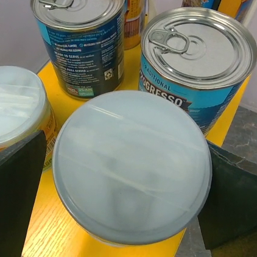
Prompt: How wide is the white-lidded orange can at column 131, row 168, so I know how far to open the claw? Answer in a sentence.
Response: I'd say 6.6 cm.

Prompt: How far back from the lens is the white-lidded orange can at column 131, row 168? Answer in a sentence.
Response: The camera is 9.7 cm from the white-lidded orange can at column 131, row 168.

